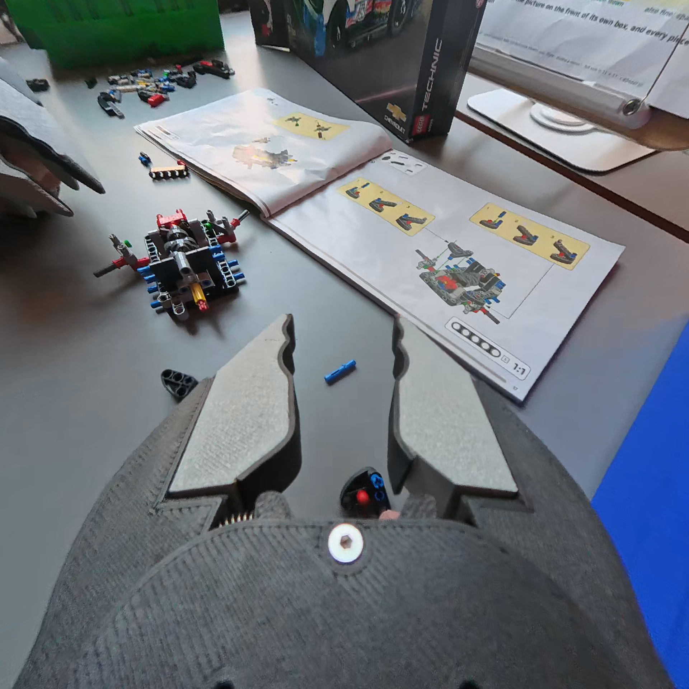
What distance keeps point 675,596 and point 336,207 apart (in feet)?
1.010

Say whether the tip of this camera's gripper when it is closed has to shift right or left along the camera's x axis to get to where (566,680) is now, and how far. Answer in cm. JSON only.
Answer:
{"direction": "right", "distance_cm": 2.9}

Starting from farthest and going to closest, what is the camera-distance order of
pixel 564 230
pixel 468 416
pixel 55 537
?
pixel 564 230
pixel 55 537
pixel 468 416

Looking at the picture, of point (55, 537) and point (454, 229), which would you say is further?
point (454, 229)

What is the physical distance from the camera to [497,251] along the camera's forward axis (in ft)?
0.848

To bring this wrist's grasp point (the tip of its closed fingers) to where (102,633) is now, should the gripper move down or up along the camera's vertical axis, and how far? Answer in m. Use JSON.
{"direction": "down", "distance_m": 0.054}

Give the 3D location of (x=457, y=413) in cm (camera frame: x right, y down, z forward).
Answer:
(3.1, 1.9, 8.0)

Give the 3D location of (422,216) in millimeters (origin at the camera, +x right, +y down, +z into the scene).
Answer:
(76, -124, 280)

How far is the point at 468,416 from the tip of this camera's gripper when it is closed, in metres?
0.088

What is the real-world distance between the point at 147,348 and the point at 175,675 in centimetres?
21.1

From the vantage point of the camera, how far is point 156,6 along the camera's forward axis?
0.448m

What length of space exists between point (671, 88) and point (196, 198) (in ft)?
1.443

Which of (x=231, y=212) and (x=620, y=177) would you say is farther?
(x=620, y=177)

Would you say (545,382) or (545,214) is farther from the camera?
(545,214)

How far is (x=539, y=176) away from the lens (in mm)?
330

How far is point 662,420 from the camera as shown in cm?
15.7

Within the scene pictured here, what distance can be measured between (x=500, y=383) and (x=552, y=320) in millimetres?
75

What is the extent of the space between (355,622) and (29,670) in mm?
51

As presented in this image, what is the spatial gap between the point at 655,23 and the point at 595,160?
0.385 feet

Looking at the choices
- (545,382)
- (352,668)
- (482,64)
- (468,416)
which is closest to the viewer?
(352,668)

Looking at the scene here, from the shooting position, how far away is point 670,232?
0.284 m

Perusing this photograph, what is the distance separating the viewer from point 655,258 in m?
0.263

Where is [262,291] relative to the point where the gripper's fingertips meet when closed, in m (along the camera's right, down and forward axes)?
(-0.066, -0.030, 0.083)

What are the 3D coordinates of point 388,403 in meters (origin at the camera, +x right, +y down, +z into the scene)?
(0.028, 0.039, 0.189)

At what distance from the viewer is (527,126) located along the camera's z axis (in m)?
0.386

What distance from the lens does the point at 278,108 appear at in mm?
406

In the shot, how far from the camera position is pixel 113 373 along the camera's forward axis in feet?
0.644
